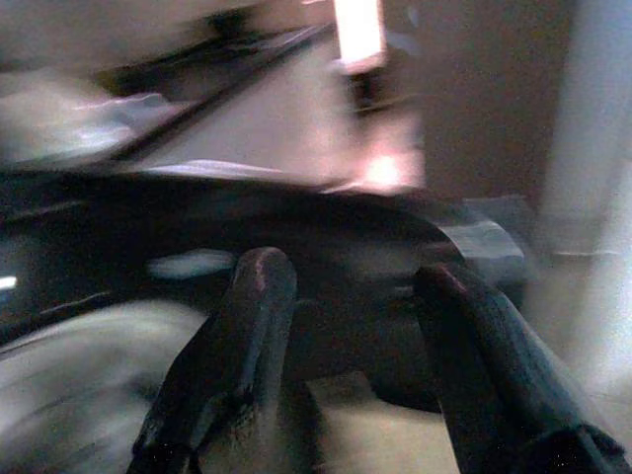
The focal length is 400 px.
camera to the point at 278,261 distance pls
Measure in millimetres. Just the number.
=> 92
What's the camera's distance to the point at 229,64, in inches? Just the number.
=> 35.4
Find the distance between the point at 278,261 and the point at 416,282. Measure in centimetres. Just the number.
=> 3.5
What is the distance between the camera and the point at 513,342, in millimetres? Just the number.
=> 67
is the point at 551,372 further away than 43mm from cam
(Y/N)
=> Y.
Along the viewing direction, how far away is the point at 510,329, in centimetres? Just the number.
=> 6.9
